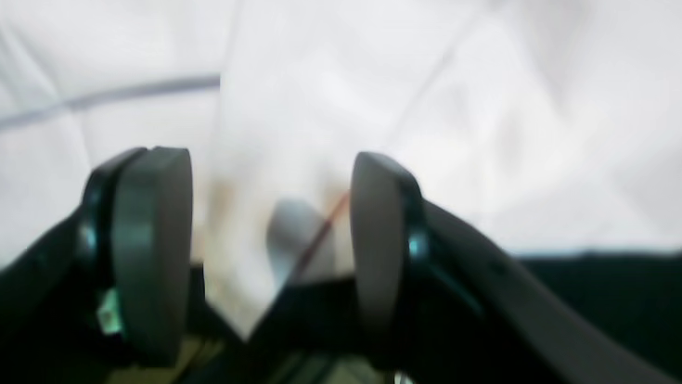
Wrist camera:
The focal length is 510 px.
The estimated depth of the surface at column 328, row 354 from the camera is 21 centimeters.
Along the camera's viewing axis, the surface at column 20, row 187 is 24 centimeters out.
The distance separating the surface at column 471, row 302 and the surface at column 661, row 127 is roughly 11 centimeters.
As far as I can tell, the surface at column 48, row 93 is 21 centimeters from the camera.
Going straight from the surface at column 20, row 187 to the surface at column 48, row 93 covers 6 centimeters.
Of the surface at column 471, row 302 and the surface at column 318, row 315, the one farther from the camera is the surface at column 318, row 315.
